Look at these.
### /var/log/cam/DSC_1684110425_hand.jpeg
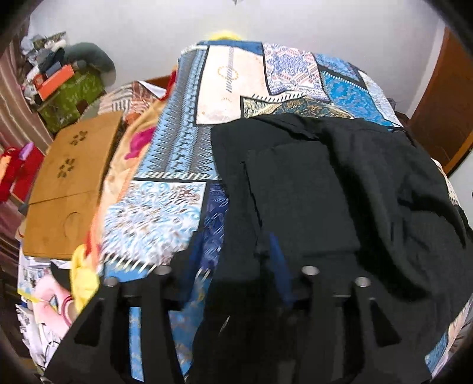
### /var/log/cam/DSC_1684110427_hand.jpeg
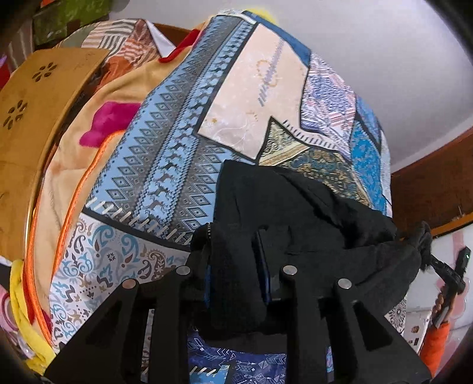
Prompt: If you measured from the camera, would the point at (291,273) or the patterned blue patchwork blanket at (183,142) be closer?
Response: the point at (291,273)

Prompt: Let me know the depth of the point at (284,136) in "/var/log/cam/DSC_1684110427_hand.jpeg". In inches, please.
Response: around 10.8 inches

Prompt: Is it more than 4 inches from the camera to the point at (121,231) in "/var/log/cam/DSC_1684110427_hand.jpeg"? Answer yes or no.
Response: yes

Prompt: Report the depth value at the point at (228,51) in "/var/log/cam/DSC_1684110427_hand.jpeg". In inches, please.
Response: around 8.5 inches

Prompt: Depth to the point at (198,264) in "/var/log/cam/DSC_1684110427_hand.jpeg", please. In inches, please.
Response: around 3.3 inches

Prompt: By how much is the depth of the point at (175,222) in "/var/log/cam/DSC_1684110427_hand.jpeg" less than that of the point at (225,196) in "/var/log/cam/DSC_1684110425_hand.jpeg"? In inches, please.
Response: 2.7 inches

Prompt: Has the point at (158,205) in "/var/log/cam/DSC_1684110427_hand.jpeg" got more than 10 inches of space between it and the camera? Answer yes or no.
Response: no

